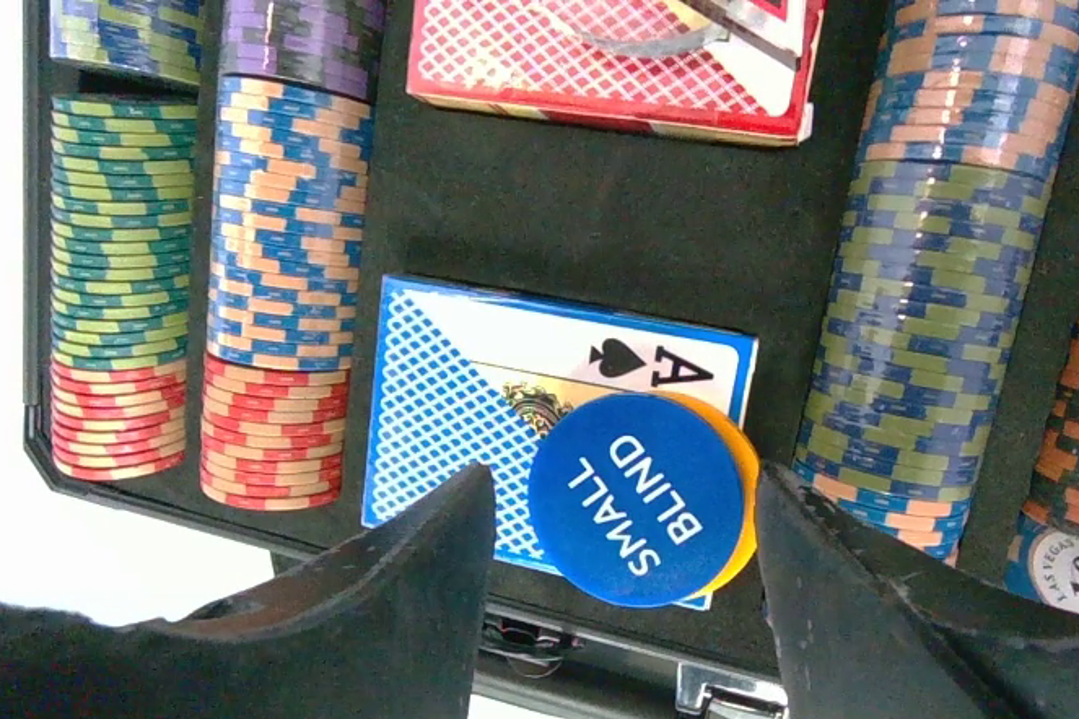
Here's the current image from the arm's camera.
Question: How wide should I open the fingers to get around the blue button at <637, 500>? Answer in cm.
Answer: 4.7cm.

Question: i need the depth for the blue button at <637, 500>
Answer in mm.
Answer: 153mm.

